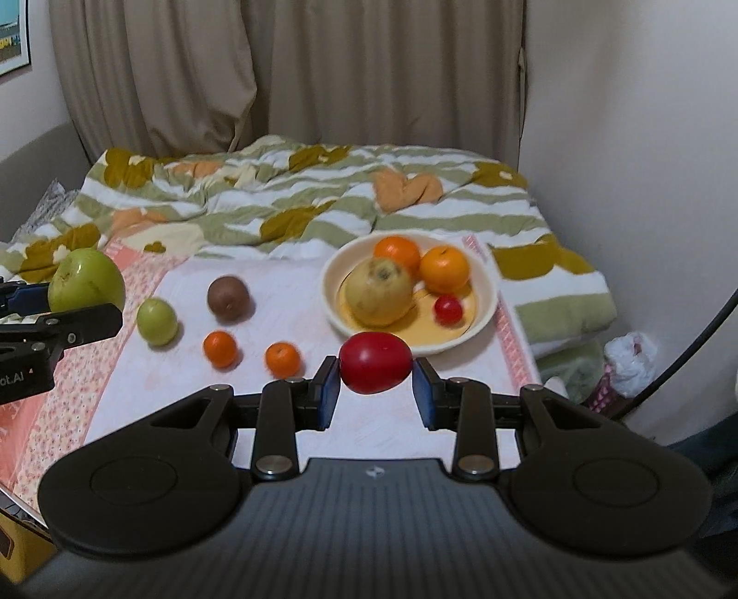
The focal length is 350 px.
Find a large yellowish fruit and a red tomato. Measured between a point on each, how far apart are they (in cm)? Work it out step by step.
Large yellowish fruit: at (377, 288), depth: about 33.7 cm
Red tomato: at (375, 361), depth: about 13.6 cm
Gap across the image: about 2.7 cm
Depth gap = 33.7 - 13.6 = 20.1 cm
Straight-line distance = sqrt(gap across the image^2 + depth gap^2) = sqrt(2.7^2 + 20.1^2) = 20.3 cm
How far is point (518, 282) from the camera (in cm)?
58.1
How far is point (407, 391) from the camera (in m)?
0.313
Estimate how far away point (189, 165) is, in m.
1.055
